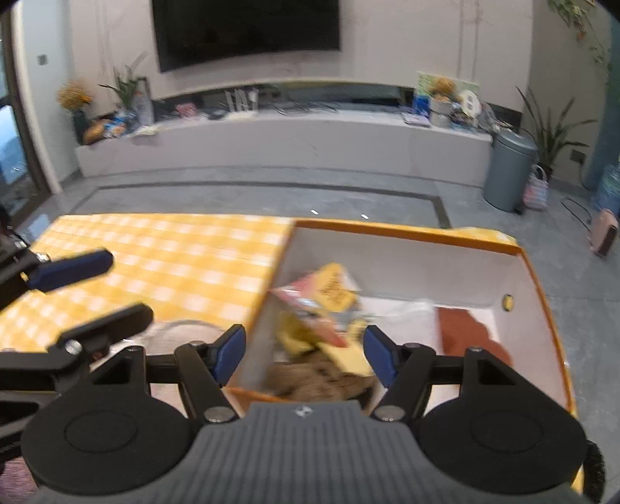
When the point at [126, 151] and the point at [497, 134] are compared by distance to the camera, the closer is the point at [497, 134].
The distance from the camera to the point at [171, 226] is 54.1 centimeters.
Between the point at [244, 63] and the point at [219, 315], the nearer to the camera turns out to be the point at [219, 315].
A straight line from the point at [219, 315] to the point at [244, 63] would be 168.8 centimeters long.
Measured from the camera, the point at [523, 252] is 27.9 centimeters away.
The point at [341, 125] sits 141.2 centimeters from the camera.
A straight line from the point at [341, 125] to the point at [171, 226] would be 117.8 centimeters long.
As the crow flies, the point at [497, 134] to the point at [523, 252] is 129.2 centimeters.
